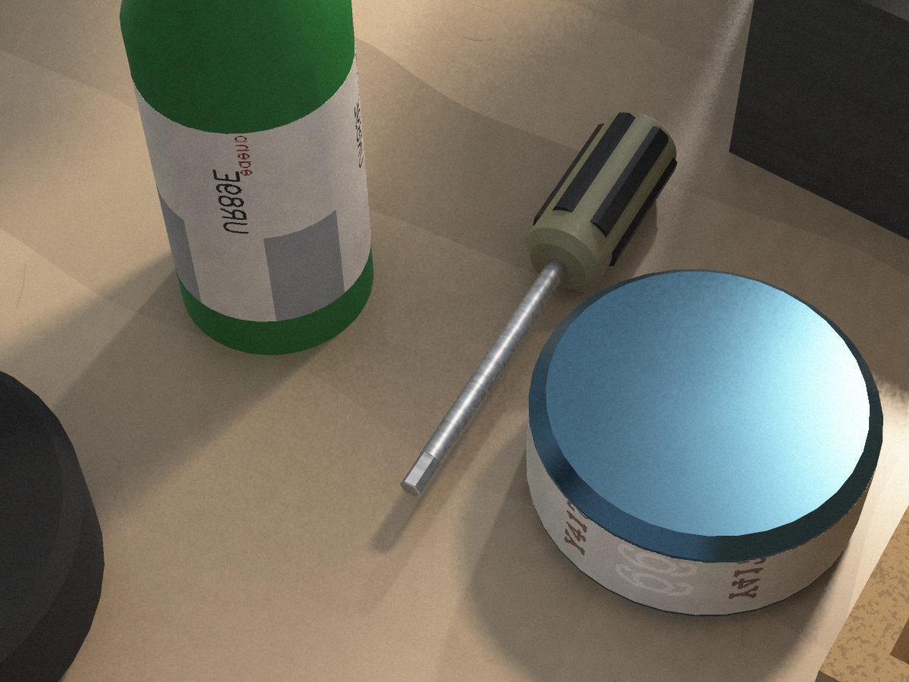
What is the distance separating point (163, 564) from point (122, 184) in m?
0.129

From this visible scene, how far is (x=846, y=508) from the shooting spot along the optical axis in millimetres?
393

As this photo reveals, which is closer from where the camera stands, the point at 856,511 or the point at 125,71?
the point at 856,511

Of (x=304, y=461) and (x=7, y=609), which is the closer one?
(x=7, y=609)

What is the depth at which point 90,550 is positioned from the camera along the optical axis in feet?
1.323

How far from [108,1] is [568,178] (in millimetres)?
172

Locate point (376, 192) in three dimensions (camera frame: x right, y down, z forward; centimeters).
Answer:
(-2.3, -4.3, 49.6)

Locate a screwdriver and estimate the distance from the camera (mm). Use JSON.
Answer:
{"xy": [568, 250], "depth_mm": 455}

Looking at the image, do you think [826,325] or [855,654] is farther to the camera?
[826,325]

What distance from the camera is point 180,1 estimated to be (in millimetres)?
374

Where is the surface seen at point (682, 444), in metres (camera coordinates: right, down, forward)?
(0.053, 0.024, 0.400)

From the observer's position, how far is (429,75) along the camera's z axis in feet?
1.719

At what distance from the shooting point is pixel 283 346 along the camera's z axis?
1.504 feet

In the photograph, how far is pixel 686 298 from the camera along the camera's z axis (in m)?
0.426

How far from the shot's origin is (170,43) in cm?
37.9

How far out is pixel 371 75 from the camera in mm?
524

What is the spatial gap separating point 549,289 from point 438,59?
10.8 centimetres

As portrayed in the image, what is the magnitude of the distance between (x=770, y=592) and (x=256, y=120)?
0.163 m
